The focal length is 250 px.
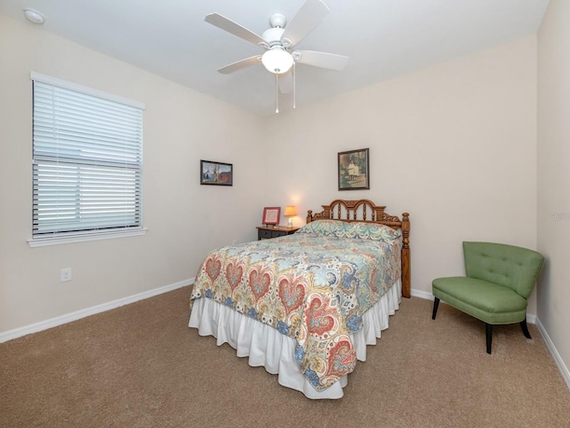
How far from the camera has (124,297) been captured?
2.94 metres

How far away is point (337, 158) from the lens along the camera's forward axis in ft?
12.4

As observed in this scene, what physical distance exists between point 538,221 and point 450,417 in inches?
80.9

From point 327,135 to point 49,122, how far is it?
3250mm

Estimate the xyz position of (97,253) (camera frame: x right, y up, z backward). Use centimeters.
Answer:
(-203, -42, -275)

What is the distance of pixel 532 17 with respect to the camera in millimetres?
2181

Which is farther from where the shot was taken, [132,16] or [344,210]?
[344,210]

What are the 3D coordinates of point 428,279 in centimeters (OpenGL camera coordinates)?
(177, -80, -307)

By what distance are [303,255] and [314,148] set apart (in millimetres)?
2423

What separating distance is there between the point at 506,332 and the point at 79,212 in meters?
4.25

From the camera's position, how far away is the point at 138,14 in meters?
2.18

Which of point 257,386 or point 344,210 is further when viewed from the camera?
point 344,210

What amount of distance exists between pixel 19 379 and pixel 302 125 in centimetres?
413

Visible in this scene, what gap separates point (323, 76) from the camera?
3.20m

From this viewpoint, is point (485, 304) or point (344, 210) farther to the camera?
point (344, 210)

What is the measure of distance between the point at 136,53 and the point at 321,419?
3630mm

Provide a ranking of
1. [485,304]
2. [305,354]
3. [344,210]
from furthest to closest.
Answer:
[344,210] > [485,304] > [305,354]

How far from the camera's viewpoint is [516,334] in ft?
7.19

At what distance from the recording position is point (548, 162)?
209 centimetres

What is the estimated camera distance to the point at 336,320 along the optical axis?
151 cm

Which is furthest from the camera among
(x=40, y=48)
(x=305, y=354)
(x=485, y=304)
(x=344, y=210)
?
(x=344, y=210)

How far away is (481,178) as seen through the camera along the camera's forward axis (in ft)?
8.81

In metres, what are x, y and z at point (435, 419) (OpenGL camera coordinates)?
(0.83, -1.14, -1.38)
